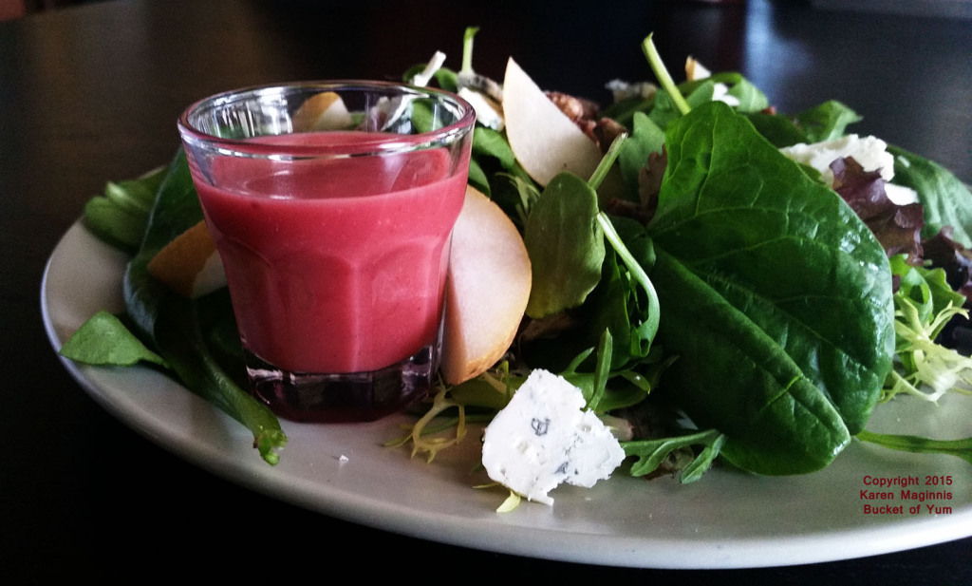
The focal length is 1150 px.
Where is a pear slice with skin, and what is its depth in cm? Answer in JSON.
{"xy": [483, 289], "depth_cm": 24.7}
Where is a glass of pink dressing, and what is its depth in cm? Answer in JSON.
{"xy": [333, 236], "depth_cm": 22.6}
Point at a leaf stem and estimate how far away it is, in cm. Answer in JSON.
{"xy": [663, 75], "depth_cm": 29.6}
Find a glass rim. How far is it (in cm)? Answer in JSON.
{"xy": [331, 147], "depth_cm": 21.3}
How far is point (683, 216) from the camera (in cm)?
24.6
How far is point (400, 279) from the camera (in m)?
0.239
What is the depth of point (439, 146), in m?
0.227
